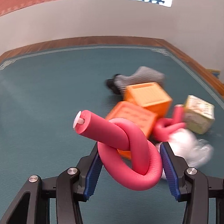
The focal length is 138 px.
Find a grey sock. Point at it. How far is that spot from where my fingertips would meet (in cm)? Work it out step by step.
Where the fingertips would meet: pixel (131, 144), depth ~ 13.1 cm
Grey sock: pixel (141, 77), depth ~ 24.7 cm
Ahead = object depth - fingertip depth = 24.7 - 13.1 = 11.6 cm
Right of the fingertips ~ 1.8 cm
Down from the fingertips ~ -9.3 cm
Total distance = sqrt(ahead**2 + right**2 + down**2) = sqrt(11.6**2 + 1.8**2 + (-9.3)**2) = 15.0 cm
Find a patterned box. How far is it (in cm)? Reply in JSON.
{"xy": [198, 117], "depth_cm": 21.5}
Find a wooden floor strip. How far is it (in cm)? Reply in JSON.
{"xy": [197, 63], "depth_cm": 53.3}
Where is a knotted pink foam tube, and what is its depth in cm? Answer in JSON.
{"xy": [130, 148], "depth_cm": 10.3}
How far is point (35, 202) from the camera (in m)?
0.045
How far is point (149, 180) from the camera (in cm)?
9.5
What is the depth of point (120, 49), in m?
0.505
